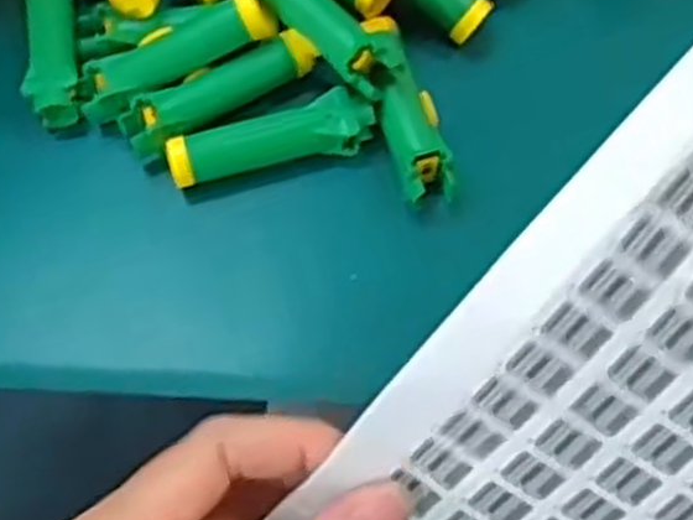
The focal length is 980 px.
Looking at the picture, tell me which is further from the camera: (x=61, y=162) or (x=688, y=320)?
(x=61, y=162)

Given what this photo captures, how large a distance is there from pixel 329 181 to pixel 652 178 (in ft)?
0.651

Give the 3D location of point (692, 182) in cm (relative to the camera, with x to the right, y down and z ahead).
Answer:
(7.5, -1.7, 21.7)

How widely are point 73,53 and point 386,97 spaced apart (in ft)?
0.424

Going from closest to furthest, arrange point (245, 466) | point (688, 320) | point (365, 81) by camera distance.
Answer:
point (688, 320) → point (245, 466) → point (365, 81)

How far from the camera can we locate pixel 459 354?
9.40 inches

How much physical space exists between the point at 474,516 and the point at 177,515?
0.078m

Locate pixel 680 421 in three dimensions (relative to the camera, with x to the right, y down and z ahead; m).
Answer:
(0.081, 0.039, 0.241)

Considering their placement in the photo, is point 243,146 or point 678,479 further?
point 243,146

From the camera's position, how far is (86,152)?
1.333 ft

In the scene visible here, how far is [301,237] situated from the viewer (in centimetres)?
40.3

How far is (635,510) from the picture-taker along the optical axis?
25.6cm

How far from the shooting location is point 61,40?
0.405 m

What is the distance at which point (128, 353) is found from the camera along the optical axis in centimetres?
39.5

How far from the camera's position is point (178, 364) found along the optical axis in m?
0.397

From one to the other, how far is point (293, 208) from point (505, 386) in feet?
0.597

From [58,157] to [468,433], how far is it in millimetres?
236

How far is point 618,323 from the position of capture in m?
0.229

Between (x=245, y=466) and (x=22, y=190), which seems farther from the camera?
(x=22, y=190)

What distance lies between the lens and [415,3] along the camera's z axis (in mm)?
408

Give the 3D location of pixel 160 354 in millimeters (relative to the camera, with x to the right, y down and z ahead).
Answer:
(-76, 39, 397)

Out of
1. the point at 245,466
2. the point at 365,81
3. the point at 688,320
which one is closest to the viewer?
the point at 688,320
